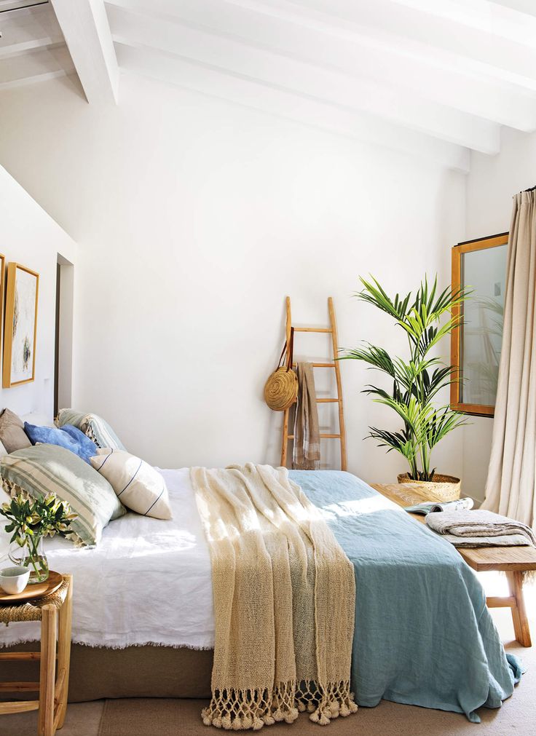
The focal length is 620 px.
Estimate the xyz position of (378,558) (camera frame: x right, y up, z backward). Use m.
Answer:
(0.38, -0.66, -2.13)

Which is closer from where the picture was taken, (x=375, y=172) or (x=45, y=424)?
(x=45, y=424)

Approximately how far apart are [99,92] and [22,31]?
2.09ft

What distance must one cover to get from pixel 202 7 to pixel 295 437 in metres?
2.88

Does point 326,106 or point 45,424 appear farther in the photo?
point 326,106

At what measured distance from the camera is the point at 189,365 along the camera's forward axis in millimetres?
4695

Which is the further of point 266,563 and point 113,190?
point 113,190

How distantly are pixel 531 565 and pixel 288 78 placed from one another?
3.39 m

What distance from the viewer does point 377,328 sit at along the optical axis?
16.4 ft

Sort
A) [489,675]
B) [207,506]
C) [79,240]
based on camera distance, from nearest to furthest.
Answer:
1. [489,675]
2. [207,506]
3. [79,240]

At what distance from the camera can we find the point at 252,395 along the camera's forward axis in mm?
4797

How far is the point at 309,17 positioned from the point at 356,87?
3.51ft

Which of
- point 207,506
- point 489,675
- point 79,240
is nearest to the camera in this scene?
point 489,675

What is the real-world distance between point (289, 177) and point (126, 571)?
359 cm

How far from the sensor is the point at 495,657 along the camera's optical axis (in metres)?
2.12

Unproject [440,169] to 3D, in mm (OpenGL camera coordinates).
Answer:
(1410, 1614, -5047)

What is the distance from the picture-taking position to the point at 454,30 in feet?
10.7

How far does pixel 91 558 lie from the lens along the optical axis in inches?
80.2

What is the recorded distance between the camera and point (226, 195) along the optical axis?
4.74 m

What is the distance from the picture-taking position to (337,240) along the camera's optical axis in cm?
492

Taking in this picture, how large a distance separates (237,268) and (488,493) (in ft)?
8.03

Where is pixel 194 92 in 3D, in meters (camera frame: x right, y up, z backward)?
(-0.56, 2.08, -4.68)

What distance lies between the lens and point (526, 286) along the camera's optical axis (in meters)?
4.10
